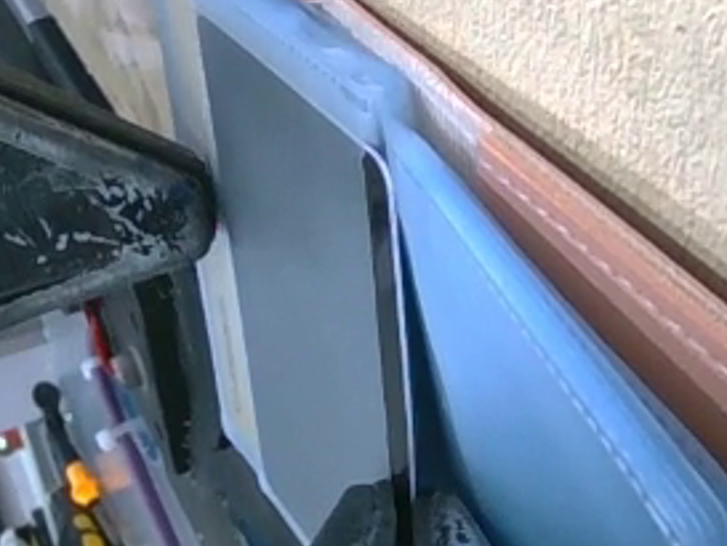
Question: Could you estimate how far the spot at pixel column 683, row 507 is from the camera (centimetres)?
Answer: Approximately 8.4 centimetres.

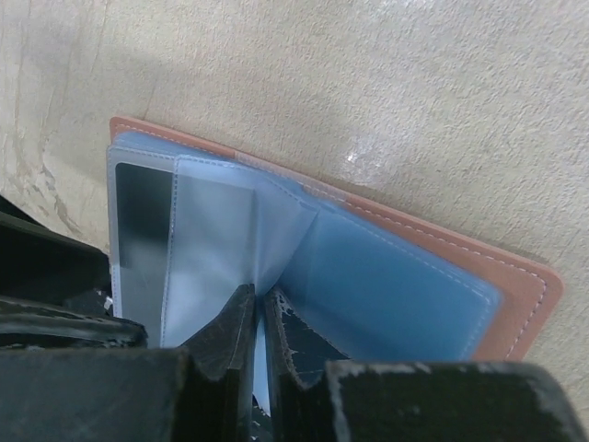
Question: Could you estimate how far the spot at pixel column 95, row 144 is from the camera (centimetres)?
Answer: Approximately 17.4 centimetres.

